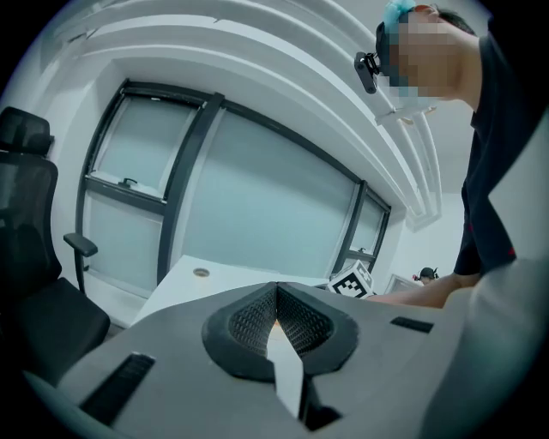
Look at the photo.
the spot at (288, 193) vs the spot at (352, 185), which is further away
The spot at (352, 185)
Estimate the true distance between the spot at (288, 193) and the spot at (383, 141). I need it in cm.
Roughly 105.1cm
Estimate the real-world distance between the spot at (352, 185) and the spot at (264, 266). I need it in cm.
Roughly 136.1cm
Can you tell if the spot at (275, 259) is more than 60cm away from the camera? Write 1 for yes and 0 for no.
1
Which of these is closer to the viewer: the spot at (343, 287) or the spot at (264, 266)?
The spot at (343, 287)
Between the spot at (383, 141) and the spot at (339, 174), which is further from where the shot was taken?
The spot at (339, 174)
